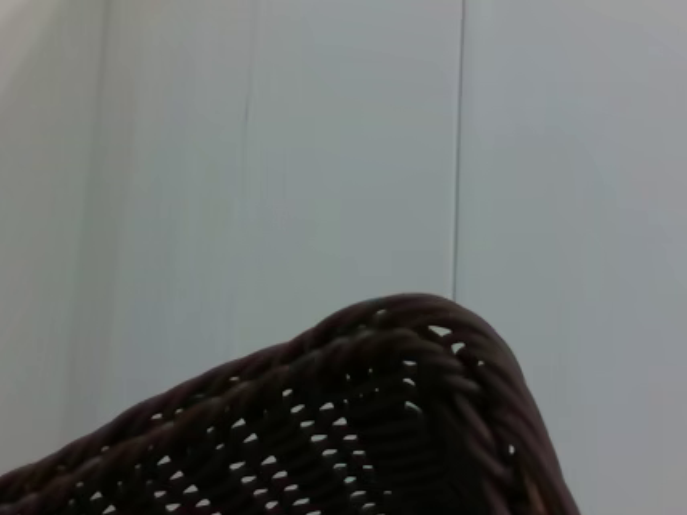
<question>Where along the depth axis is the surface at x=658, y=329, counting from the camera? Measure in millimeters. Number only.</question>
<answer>575</answer>
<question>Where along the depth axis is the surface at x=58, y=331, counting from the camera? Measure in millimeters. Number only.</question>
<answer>1405</answer>
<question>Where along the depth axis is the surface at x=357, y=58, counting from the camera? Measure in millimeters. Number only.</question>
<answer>911</answer>
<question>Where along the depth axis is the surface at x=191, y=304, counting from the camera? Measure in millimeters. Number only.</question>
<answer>1075</answer>
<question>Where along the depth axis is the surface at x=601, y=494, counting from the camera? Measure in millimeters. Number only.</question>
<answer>579</answer>
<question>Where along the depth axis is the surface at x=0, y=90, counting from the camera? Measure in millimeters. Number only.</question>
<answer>1429</answer>
